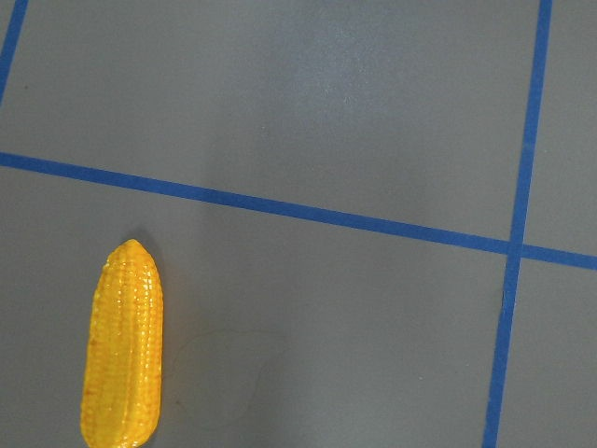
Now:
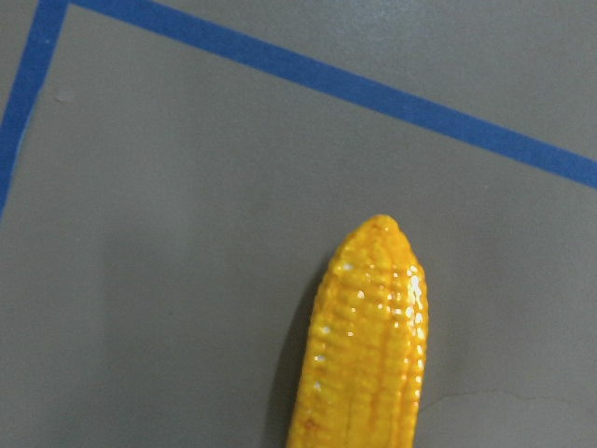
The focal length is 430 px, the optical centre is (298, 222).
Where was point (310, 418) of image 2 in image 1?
[93, 339]
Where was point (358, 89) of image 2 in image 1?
[127, 181]
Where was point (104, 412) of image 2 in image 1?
[12, 366]
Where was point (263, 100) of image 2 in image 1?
[81, 193]
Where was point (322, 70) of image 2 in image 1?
[108, 175]
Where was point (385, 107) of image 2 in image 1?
[142, 187]
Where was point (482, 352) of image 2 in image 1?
[215, 309]
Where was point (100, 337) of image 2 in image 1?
[8, 325]
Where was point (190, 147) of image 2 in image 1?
[47, 221]
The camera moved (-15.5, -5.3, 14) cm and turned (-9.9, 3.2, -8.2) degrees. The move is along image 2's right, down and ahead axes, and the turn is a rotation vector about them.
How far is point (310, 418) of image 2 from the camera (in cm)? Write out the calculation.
Same point in image 1: (93, 339)
Lens distortion: small
Without the rotation = (93, 339) rotated by (9.9, -3.2, 8.2) degrees = (59, 233)
Parallax in x = 59 - 310 = -251 px
Pixels from centre = 59 - 298 = -239 px
Depth = (focal length * move right - pixels from centre * move ahead) / parallax = (430 * (-15.5) - (-239) * 14) / (-251) = (-6665 - (-3346)) / (-251) = -3319 / (-251) = 13.2 cm
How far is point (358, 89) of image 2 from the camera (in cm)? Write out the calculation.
Same point in image 1: (127, 181)
Lens distortion: small
Without the rotation = (127, 181) rotated by (9.9, -3.2, 8.2) degrees = (105, 75)
Parallax in x = 105 - 358 = -253 px
Pixels from centre = 105 - 298 = -193 px
Depth = (focal length * move right - pixels from centre * move ahead) / parallax = (430 * (-15.5) - (-193) * 14) / (-253) = (-6665 - (-2702)) / (-253) = -3963 / (-253) = 15.7 cm
